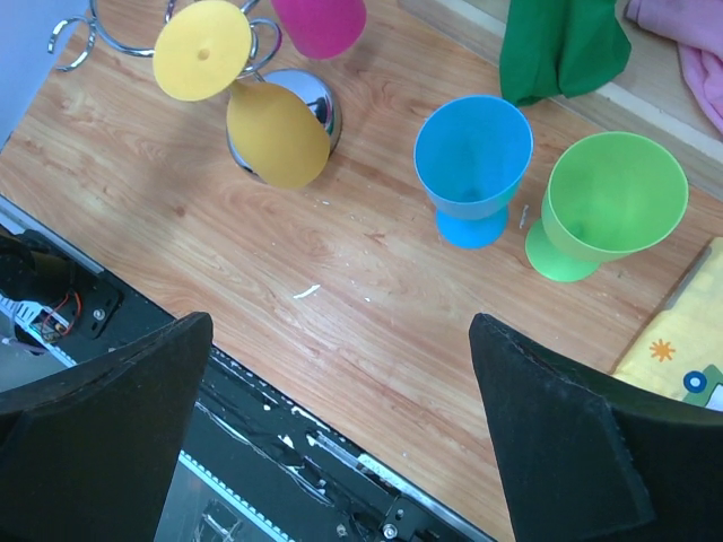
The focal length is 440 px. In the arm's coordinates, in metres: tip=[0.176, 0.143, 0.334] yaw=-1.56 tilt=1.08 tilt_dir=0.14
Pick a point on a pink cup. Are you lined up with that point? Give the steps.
Pink cup: pixel (322, 28)
Going straight down, the gripper lands at: (426, 347)
Error right in the picture ≈ -0.075 m
Error up in the picture ≈ 0.288 m
Picture right, in the arm's axes = (cos(yaw), sin(yaw)) = (cos(-1.56), sin(-1.56)) = (0.011, -1.000)
Picture up, in the arm's axes = (-sin(yaw), cos(yaw)) = (1.000, 0.011)
Move = error right × picture right + error up × picture up = -0.075 × (0.011, -1.000) + 0.288 × (1.000, 0.011) = (0.287, 0.078) m
Target = tip + move = (0.176, 0.143) + (0.287, 0.078) = (0.463, 0.221) m
Distance to move = √(0.287² + 0.078²) = 0.297 m
Lined up (within 0.02 m)? 0.297 ≥ 0.02, so no
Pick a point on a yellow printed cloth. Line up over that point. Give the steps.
Yellow printed cloth: pixel (673, 360)
Going straight down, the gripper lands at: (426, 347)
Error right in the picture ≈ 0.219 m
Error up in the picture ≈ -0.014 m
Picture right, in the arm's axes = (cos(yaw), sin(yaw)) = (cos(-1.56), sin(-1.56)) = (0.011, -1.000)
Picture up, in the arm's axes = (-sin(yaw), cos(yaw)) = (1.000, 0.011)
Move = error right × picture right + error up × picture up = 0.219 × (0.011, -1.000) + (-0.014) × (1.000, 0.011) = (-0.012, -0.219) m
Target = tip + move = (0.176, 0.143) + (-0.012, -0.219) = (0.164, -0.076) m
Distance to move = √((-0.012)² + (-0.219)²) = 0.219 m
Lined up before the move (within 0.02 m)? 0.219 ≥ 0.02, so no
